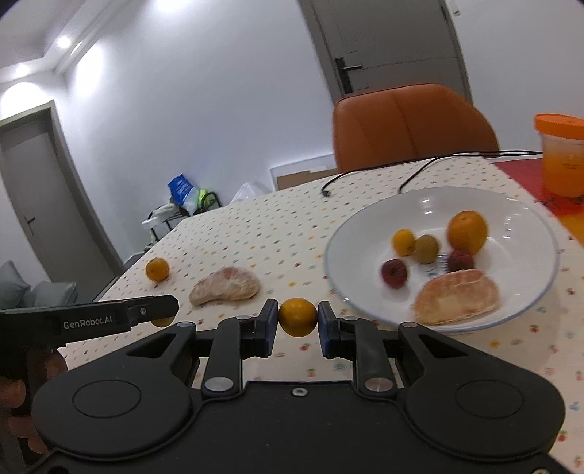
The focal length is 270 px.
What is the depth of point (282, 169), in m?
1.782
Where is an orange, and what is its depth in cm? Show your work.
Position in the image: (298, 317)
Edges: (298, 298), (298, 337)
Size in the image = 337 - 298 = 39 px
Actual size ~ 1.9 cm
Distance = focal length * actual size / size in the image = 270 * 1.9 / 39 = 13.2 cm
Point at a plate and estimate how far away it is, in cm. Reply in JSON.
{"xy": [347, 284], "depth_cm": 21.0}
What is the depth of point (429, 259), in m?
0.225
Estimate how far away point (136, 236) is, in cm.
240.9
